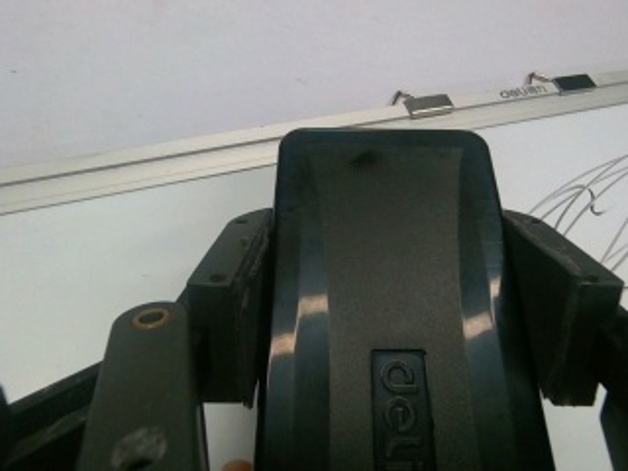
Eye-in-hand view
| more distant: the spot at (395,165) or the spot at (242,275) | spot at (395,165) |
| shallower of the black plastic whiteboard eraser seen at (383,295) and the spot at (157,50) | black plastic whiteboard eraser seen at (383,295) |
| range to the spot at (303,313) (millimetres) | 76 |
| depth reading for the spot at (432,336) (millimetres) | 72 |
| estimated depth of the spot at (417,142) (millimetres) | 93 |
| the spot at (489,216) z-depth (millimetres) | 84 |
